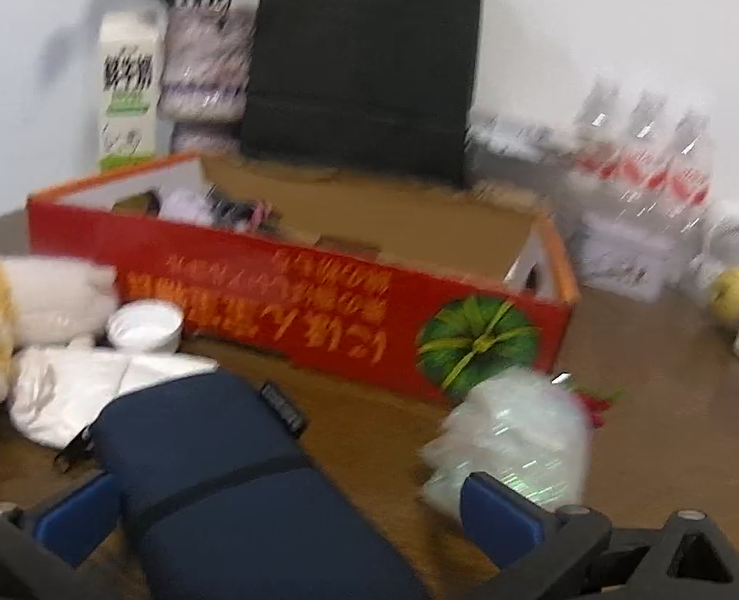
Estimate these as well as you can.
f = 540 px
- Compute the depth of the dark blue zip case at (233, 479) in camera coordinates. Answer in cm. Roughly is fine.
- 15 centimetres
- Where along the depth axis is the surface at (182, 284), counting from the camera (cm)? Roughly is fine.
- 28 centimetres
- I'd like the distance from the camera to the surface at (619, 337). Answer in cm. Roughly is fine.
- 41 centimetres
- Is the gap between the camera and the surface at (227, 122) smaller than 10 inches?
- nope
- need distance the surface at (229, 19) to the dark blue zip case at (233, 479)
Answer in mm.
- 556 millimetres
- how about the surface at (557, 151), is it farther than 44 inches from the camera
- nope
